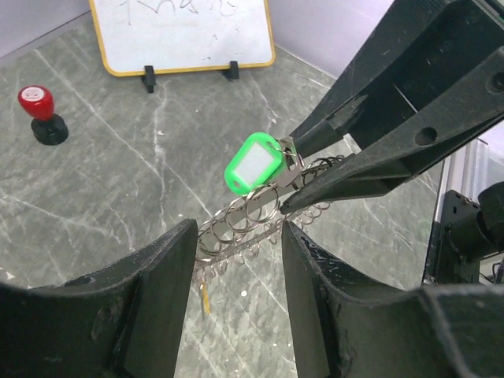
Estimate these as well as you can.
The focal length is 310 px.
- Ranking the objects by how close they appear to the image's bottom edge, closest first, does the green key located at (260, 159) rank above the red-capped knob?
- Yes.
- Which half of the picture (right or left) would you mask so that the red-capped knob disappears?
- Left.
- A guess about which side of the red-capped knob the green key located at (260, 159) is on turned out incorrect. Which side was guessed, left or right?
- Left.
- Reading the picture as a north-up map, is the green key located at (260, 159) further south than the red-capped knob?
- Yes.
